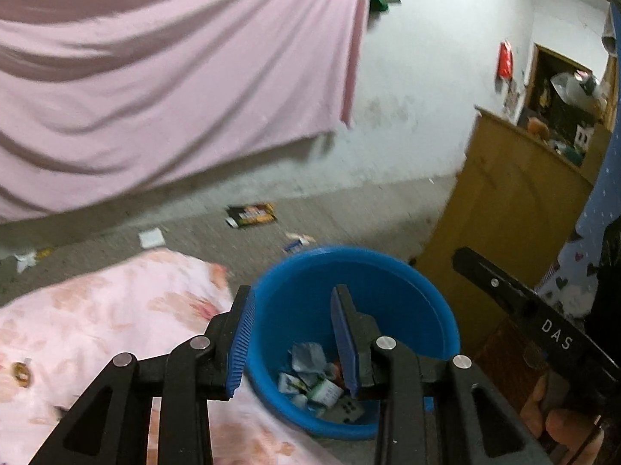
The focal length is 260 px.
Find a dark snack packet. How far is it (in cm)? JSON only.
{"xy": [251, 215], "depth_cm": 118.7}
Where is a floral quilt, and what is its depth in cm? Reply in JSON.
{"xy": [88, 323], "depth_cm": 18.2}
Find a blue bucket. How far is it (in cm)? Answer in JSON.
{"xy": [439, 314], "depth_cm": 29.3}
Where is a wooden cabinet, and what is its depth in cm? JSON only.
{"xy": [503, 216], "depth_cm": 52.7}
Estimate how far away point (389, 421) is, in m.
0.047
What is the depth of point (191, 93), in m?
0.763
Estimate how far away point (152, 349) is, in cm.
17.9
